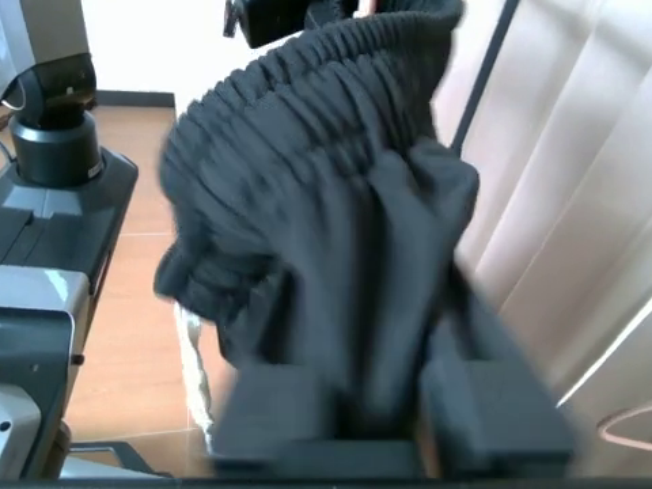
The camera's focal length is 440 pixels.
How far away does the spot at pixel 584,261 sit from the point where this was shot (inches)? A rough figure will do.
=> The distance from the camera to the spot at pixel 584,261 is 33 in.
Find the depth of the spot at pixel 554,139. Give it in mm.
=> The distance from the camera to the spot at pixel 554,139 is 855 mm.
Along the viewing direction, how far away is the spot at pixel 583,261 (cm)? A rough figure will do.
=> Looking through the camera, the spot at pixel 583,261 is about 83 cm away.
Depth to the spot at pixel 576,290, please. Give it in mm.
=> The distance from the camera to the spot at pixel 576,290 is 853 mm.
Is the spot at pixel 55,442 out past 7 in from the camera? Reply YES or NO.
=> YES
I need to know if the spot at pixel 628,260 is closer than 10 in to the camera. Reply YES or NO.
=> NO
